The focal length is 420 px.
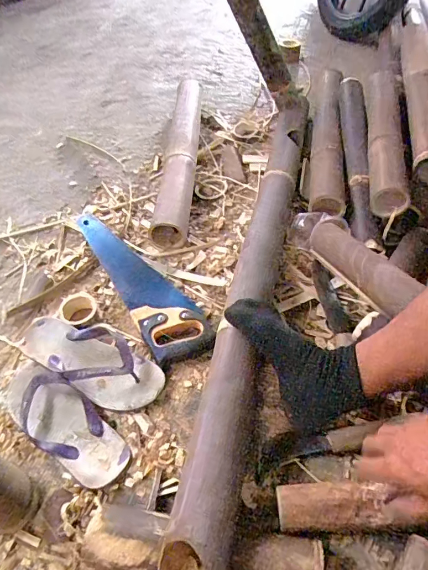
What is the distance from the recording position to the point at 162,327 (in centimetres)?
73.0

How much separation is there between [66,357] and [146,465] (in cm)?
21.7

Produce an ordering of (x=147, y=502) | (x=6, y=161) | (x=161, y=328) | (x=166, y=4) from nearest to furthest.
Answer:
(x=147, y=502) < (x=161, y=328) < (x=6, y=161) < (x=166, y=4)

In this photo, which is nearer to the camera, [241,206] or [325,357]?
[325,357]

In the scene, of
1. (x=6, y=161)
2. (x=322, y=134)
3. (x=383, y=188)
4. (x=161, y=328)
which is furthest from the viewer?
(x=6, y=161)

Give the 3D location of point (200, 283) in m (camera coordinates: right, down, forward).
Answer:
(-0.026, -0.003, 0.799)

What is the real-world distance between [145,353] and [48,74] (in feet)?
3.742

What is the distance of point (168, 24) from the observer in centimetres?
156.7

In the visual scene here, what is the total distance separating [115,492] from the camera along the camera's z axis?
579mm

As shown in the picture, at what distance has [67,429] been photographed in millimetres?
631

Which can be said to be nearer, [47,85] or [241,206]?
[241,206]

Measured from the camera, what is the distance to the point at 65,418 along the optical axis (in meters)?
0.642

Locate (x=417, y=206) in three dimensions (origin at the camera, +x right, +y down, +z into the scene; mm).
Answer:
(387, -149, 802)

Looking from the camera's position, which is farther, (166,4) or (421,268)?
(166,4)

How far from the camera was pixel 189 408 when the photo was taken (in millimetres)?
658

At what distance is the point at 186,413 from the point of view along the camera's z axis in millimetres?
652

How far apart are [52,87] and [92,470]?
1.201 meters

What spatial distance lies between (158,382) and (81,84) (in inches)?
41.84

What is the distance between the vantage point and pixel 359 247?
0.757 metres

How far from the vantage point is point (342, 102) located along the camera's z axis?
960 millimetres

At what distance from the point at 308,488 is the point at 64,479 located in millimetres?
334

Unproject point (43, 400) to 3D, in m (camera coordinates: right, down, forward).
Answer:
(-0.263, 0.178, 0.649)

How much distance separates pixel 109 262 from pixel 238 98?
0.726 metres
